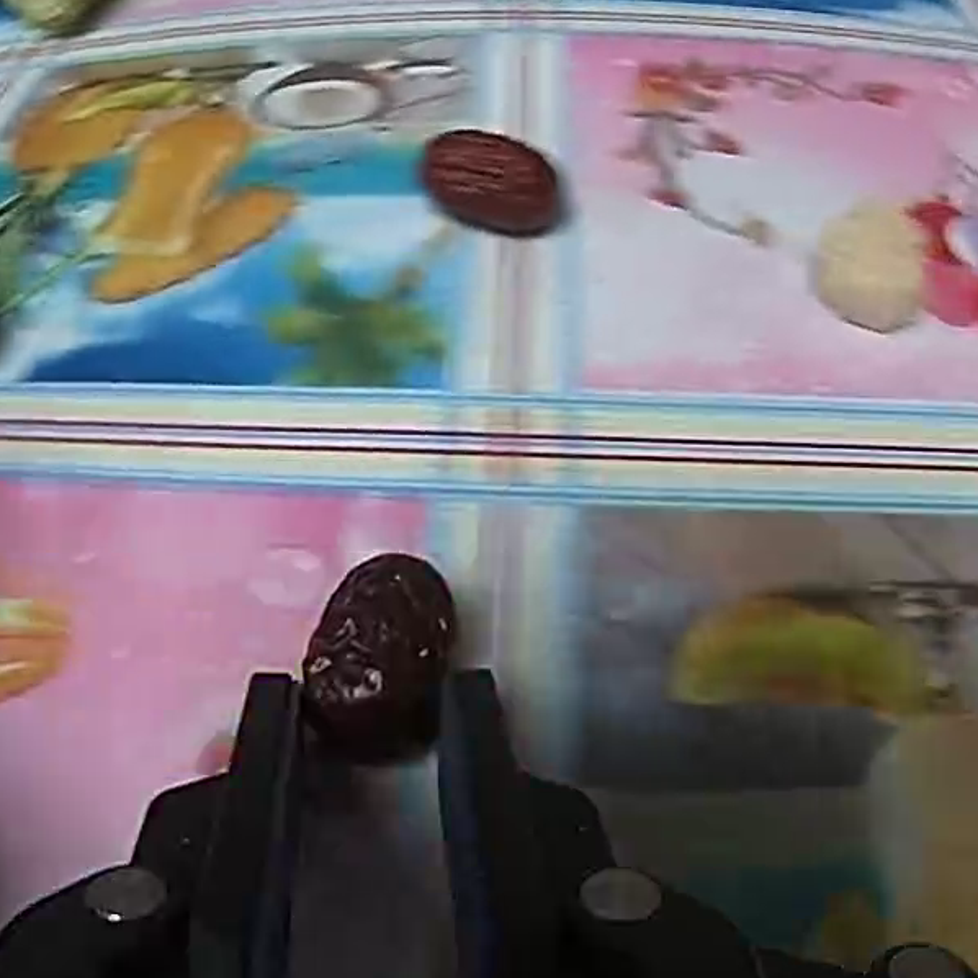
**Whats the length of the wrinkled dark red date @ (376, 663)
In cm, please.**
2.7 cm.

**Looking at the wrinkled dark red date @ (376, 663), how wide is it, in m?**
0.017 m.

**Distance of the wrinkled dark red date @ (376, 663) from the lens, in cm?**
11.9 cm.

